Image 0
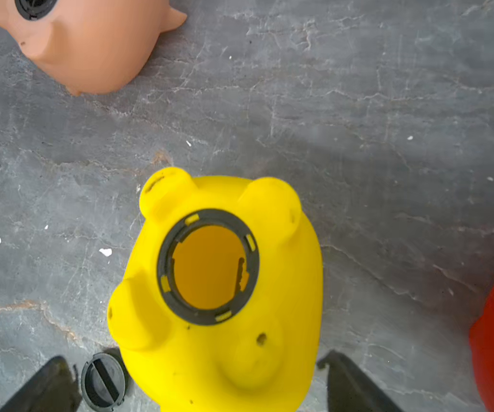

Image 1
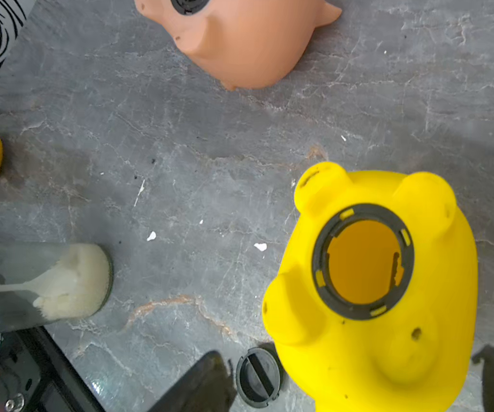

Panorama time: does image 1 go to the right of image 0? no
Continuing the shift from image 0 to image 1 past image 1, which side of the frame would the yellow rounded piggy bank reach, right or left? right
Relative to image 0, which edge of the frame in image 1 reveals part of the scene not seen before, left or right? left
